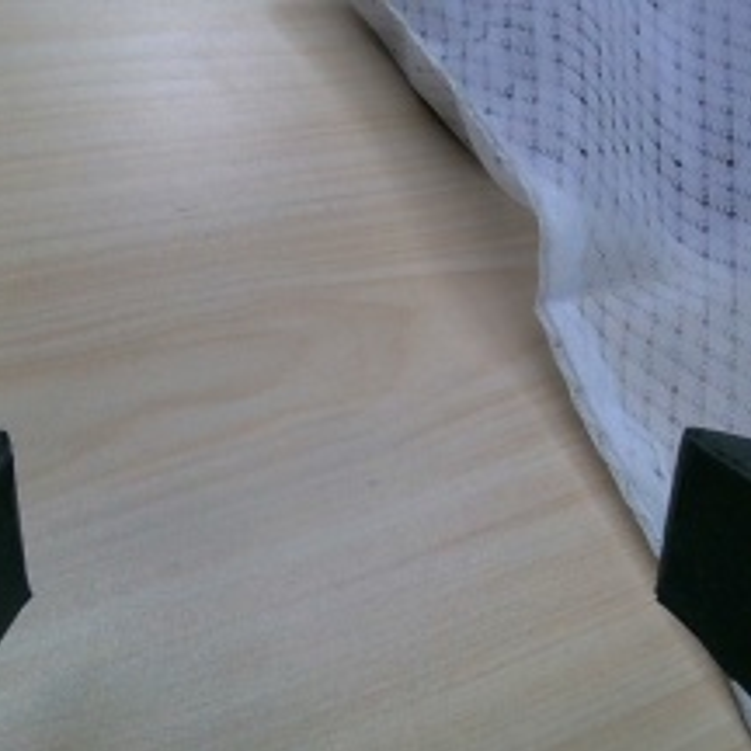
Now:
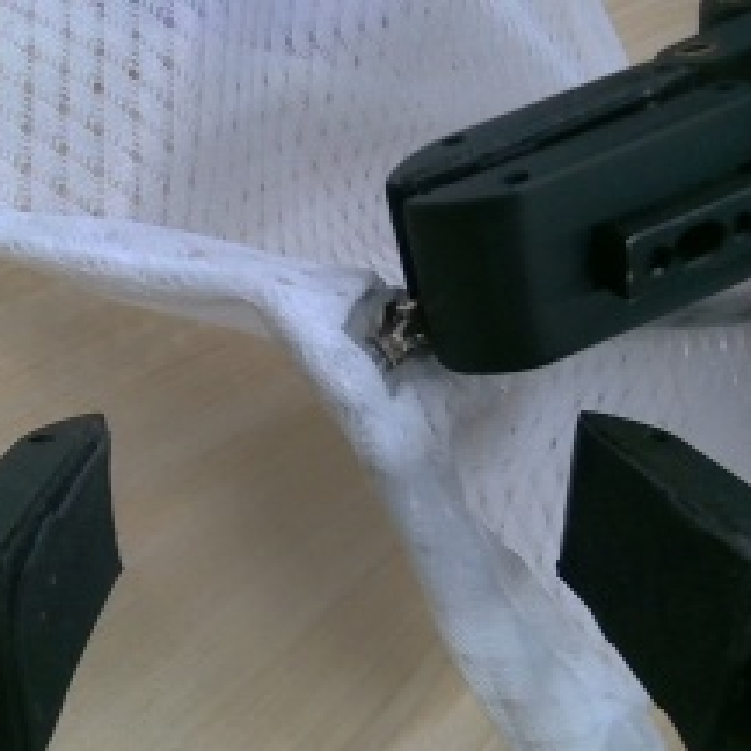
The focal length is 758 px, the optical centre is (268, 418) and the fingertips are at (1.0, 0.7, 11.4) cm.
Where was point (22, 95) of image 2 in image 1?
[673, 337]
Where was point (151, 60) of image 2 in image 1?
out of view
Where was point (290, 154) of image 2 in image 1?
out of view
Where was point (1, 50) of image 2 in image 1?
[660, 308]
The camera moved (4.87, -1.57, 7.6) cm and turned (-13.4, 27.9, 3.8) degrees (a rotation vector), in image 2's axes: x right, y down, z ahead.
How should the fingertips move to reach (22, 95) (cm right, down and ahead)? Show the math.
Match in image 1: (673, 337)
Lens distortion: small
Corrected for the turn = (673, 337) rotated by (13.4, -27.9, -3.8) degrees = (268, 155)
Shift in x = 268 - 22 = 246 px
Pixels from centre = 268 - 268 = 0 px
Depth = (focal length * move right - pixels from centre * move ahead) / shift = (758 * 4.87 - 0 * 7.6) / 246 = (3691.46 - 0) / 246 = 3691.46 / 246 = 15.0 cm
Right of the camera = (x - centre x) * depth / focal length = (22 - 268) * 15.0 / 758 = -4.9 cm
Down from the camera = (y - centre y) * depth / focal length = (95 - 418) * 15.0 / 758 = -6.4 cm
From the fingertips = (right, down, depth) - fingertips = (-4.9, -6.4, 15.0) - (1.0, 0.7, 11.4) = (-5.9, -7.1, 3.6) cm
Would closing now pinch that exact spot? no
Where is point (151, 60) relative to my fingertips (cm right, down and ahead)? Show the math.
Match in image 1: out of view, so can't triangulate
Depth by eye ≈ 15.9 cm
Right of the camera = (x - centre x) * depth / focal length = (151 - 268) * 15.9 / 758 = -2.5 cm
Down from the camera = (y - centre y) * depth / focal length = (60 - 418) * 15.9 / 758 = -7.5 cm
From the fingertips = (right, down, depth) - fingertips = (-2.5, -7.5, 15.9) - (1.0, 0.7, 11.4) = (-3.5, -8.2, 4.5) cm
Would closing now pinch that exact spot? no
